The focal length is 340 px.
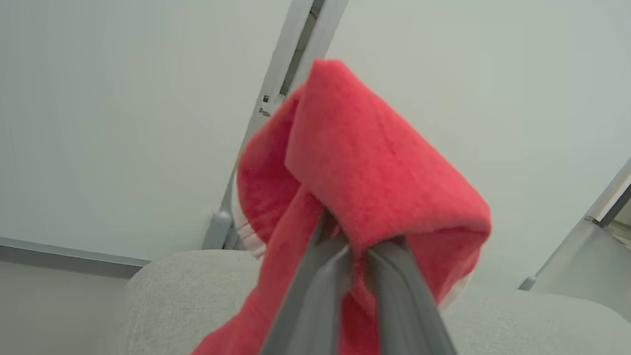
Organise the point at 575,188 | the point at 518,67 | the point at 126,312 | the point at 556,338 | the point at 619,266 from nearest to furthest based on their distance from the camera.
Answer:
the point at 126,312, the point at 556,338, the point at 518,67, the point at 575,188, the point at 619,266

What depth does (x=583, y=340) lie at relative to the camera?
1.798 feet

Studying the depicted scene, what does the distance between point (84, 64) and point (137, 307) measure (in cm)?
42.3

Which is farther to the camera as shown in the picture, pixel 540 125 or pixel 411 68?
pixel 540 125

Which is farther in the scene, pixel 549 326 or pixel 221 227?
pixel 221 227

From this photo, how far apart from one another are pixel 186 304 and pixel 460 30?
0.64 meters

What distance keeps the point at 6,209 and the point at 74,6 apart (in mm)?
414

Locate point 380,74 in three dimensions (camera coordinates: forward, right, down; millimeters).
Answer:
(652, 126, -199)

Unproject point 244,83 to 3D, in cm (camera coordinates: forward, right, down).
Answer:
(63.9, -12.8, -17.2)

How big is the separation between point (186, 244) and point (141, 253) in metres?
0.10

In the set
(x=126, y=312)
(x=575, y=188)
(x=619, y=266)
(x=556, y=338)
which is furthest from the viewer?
(x=619, y=266)

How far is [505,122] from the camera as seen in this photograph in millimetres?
732

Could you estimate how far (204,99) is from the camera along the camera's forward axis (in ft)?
2.11

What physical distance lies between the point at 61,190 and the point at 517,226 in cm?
106.8

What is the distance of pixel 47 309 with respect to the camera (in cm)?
68.9

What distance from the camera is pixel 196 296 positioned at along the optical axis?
40.0cm

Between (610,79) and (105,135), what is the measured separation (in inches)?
42.09

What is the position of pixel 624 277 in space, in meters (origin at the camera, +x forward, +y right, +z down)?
(2.260, 2.319, 0.747)

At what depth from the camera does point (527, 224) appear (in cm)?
88.6

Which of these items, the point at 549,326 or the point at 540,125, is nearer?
the point at 549,326

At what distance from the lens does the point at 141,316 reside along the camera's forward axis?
0.38 meters

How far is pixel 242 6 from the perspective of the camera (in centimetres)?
58.1

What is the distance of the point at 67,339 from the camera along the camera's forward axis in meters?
0.65
